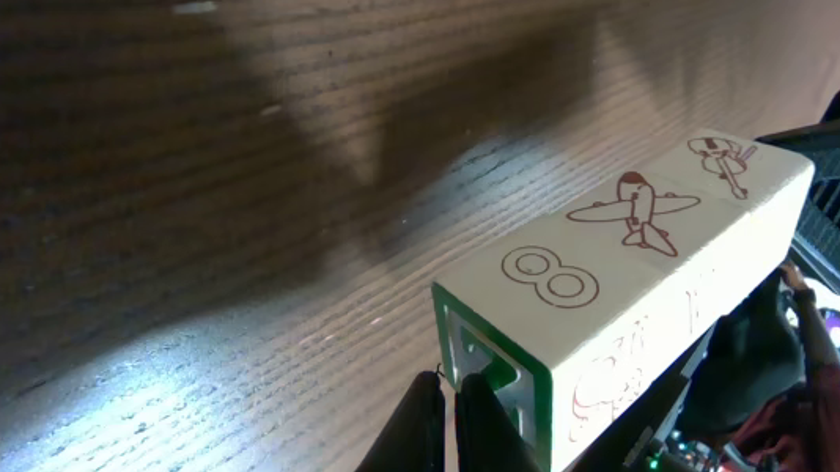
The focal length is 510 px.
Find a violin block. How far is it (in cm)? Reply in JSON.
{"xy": [579, 302], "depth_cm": 9.1}
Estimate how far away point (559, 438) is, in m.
0.089
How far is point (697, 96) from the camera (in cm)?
25.0
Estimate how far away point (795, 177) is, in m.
0.118
